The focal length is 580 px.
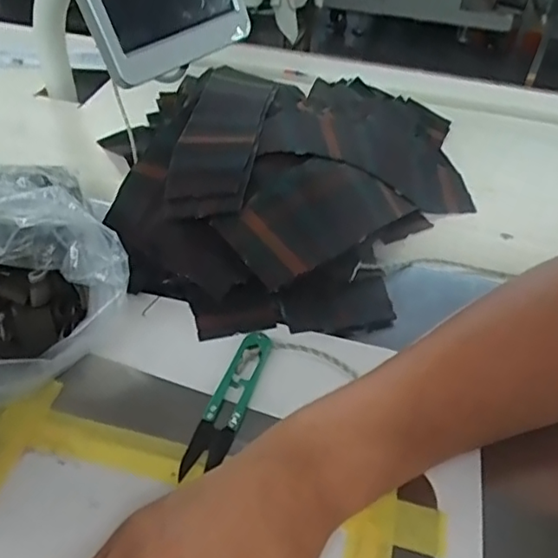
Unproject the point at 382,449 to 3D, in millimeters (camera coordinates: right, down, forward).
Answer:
(49, 81, 277)

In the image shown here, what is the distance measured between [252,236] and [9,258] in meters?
0.149

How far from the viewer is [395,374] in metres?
0.294

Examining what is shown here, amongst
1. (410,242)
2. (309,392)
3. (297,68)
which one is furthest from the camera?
(297,68)

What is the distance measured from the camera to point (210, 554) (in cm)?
24.4

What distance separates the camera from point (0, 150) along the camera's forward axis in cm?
56.8

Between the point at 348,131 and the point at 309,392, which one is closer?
the point at 309,392

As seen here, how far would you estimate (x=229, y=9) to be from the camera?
50.7cm

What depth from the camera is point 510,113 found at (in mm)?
651

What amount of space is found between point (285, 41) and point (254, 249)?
1.980 metres

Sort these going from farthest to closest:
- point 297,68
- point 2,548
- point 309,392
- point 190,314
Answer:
1. point 297,68
2. point 190,314
3. point 309,392
4. point 2,548

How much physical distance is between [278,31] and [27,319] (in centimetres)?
206.5

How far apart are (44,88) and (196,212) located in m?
0.355

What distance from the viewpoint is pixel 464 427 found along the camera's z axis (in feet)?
0.951

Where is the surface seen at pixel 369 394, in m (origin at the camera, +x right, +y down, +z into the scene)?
(0.044, 0.057, 0.285)

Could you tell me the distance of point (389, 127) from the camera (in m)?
0.526

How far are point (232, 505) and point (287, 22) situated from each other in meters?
2.090

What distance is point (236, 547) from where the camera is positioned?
0.249 m

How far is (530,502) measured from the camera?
40.1 cm

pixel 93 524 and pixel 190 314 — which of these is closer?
pixel 93 524

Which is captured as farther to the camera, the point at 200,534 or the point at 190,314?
the point at 190,314

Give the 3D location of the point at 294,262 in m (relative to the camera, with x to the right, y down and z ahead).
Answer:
(0.010, -0.010, 0.374)

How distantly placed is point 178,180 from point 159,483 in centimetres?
20.7
